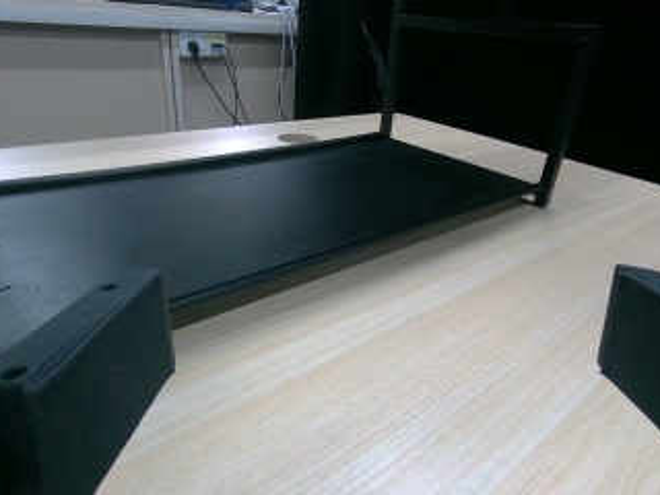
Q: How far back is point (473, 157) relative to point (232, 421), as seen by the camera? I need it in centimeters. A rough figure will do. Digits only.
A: 34
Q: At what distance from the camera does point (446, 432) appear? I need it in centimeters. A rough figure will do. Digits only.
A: 16
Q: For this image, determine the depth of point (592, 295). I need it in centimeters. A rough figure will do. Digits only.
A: 25
